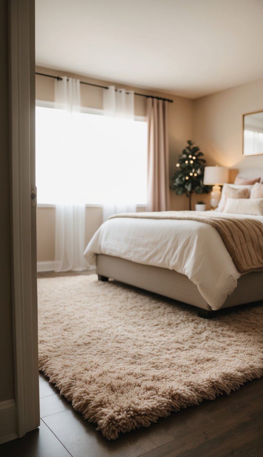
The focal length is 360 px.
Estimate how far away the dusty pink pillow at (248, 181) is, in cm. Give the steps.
Edges: (234, 180), (260, 181)
Physical size ≈ 35.1 cm
Size in pixels = √((260 − 234)² + (181 − 180)²) = 26 px
Depth = focal length × physical size ÷ size in pixels = 360 × 35.1 ÷ 26 = 486.0 cm
